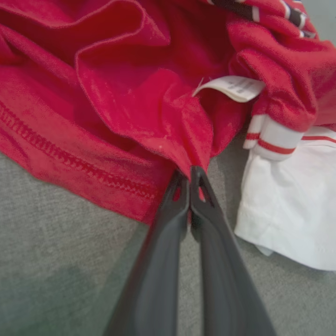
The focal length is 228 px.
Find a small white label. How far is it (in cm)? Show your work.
Pixel: (231, 87)
Opposite edges: (205, 83), (260, 92)
Apparent size = sqrt((260 - 205)**2 + (92 - 83)**2) = 56 px
Physical size ~ 2.6 cm
Distance = focal length * physical size / apparent size = 228 * 2.6 / 56 = 10.6 cm
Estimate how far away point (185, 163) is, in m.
0.103
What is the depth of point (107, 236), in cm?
9.9
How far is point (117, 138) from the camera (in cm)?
11.1
